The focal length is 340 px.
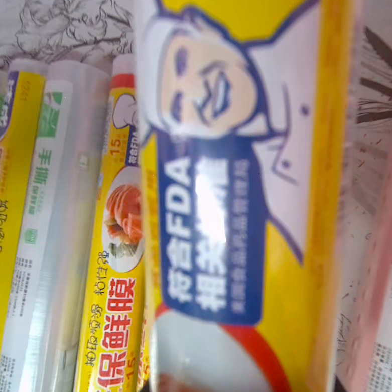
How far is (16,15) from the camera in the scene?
34.1 centimetres

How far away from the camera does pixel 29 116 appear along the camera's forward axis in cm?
27.5

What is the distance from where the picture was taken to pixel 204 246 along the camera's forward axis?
0.174 ft

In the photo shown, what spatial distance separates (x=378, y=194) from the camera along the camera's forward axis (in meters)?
0.226

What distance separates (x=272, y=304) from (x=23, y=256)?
0.772ft

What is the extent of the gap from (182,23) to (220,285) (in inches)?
1.48

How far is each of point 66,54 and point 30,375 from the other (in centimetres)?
24.1

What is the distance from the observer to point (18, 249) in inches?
9.98

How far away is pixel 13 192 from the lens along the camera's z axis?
26.9 centimetres

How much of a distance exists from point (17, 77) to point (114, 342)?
200 mm

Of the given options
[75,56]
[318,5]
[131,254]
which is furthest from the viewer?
[75,56]

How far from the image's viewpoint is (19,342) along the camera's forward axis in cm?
24.2

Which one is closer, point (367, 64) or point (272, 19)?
point (272, 19)

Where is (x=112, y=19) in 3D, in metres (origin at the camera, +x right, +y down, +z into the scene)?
(-0.071, -0.145, 0.310)

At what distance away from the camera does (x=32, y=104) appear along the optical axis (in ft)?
0.906

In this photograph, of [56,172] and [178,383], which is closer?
[178,383]

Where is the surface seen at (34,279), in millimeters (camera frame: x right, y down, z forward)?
(-106, 52, 244)
